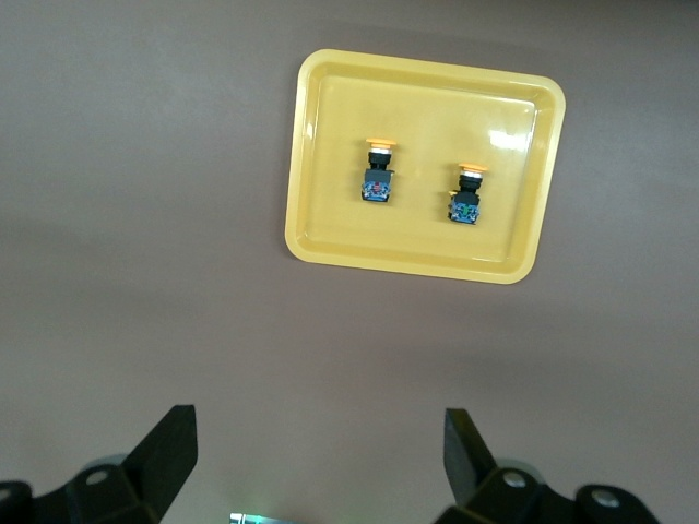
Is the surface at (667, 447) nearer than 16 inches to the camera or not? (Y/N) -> N.
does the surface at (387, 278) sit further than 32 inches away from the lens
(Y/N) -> N.
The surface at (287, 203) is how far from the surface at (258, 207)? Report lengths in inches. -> 2 inches
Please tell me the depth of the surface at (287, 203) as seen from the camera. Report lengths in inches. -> It's 22 inches away.
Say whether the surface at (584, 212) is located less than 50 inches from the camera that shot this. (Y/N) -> Y.
